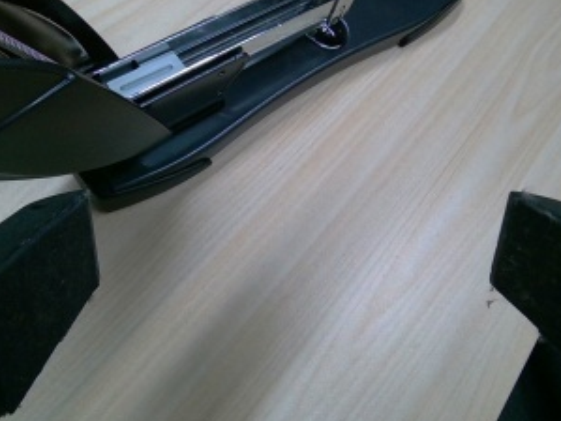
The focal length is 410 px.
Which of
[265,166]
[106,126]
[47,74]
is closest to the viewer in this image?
[47,74]

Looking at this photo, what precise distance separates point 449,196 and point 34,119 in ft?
0.588

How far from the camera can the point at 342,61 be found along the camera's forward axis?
200 mm

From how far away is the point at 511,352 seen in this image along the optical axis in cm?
18.3

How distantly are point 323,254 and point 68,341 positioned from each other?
4.20 inches

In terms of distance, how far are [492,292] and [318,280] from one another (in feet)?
0.274

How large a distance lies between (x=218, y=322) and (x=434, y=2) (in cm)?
20.2

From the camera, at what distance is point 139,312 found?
0.513 ft

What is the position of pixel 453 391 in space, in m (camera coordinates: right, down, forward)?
(0.072, 0.076, 0.173)

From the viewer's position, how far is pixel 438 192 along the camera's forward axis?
202 millimetres

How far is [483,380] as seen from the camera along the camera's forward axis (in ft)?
0.580

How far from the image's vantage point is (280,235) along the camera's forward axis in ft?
0.584

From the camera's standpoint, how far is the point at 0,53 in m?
0.093

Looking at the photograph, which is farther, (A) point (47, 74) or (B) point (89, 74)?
(B) point (89, 74)

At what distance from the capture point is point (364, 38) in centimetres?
20.4

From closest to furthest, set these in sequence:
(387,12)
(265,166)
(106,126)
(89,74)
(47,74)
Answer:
(47,74)
(106,126)
(89,74)
(265,166)
(387,12)

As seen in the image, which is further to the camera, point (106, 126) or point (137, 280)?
point (137, 280)

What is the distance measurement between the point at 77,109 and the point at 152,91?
45 millimetres

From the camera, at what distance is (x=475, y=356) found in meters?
0.180

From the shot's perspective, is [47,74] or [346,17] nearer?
[47,74]

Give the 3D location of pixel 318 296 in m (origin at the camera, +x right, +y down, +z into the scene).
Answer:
(0.016, 0.036, 0.173)

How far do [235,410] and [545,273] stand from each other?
0.118 m

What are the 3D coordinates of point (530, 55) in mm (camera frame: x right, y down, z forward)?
(149, -93, 246)
